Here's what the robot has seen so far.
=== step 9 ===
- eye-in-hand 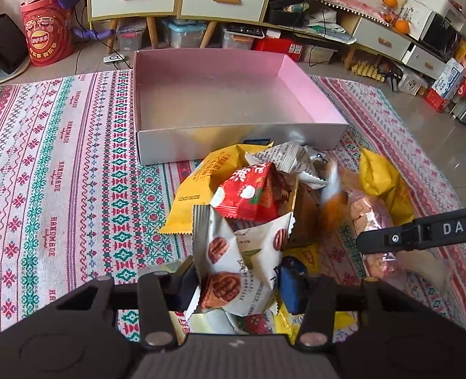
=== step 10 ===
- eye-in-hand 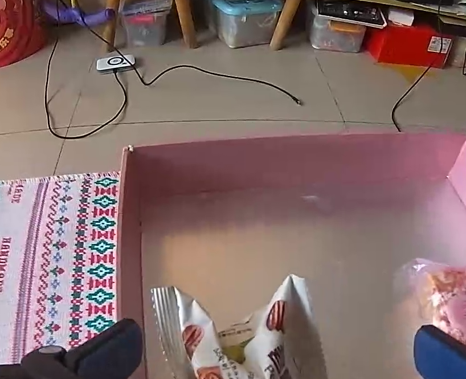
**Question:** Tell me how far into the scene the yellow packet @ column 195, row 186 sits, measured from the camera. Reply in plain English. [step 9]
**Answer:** The distance from the camera to the yellow packet @ column 195, row 186 comes out to 21.0 cm.

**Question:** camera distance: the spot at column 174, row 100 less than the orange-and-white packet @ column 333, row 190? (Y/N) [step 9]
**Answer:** N

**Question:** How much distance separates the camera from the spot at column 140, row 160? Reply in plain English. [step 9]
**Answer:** The range from the camera to the spot at column 140, row 160 is 25.5 cm.

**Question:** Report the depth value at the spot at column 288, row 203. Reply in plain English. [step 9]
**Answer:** Relative to the camera, the spot at column 288, row 203 sits at a depth of 18.8 cm.

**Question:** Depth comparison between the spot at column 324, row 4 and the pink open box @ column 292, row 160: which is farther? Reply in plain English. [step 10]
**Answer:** Ranking the spot at column 324, row 4 and the pink open box @ column 292, row 160 by depth, the farther comes out as the spot at column 324, row 4.

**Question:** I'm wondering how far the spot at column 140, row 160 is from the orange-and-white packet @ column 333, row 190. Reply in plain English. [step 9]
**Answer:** The distance from the orange-and-white packet @ column 333, row 190 to the spot at column 140, row 160 is 18.8 cm.

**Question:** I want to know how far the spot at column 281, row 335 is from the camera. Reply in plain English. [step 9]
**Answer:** The depth of the spot at column 281, row 335 is 6.0 cm.

